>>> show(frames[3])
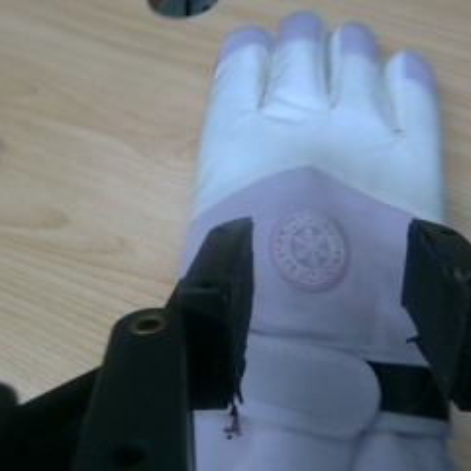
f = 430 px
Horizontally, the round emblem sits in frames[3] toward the right.
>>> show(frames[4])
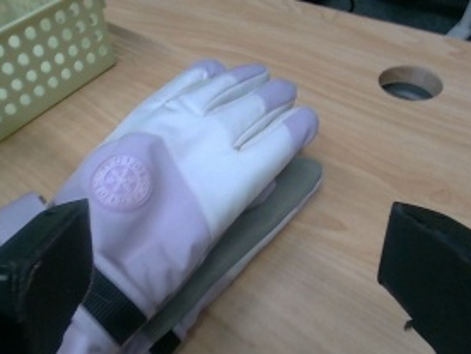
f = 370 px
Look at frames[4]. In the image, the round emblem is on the left.
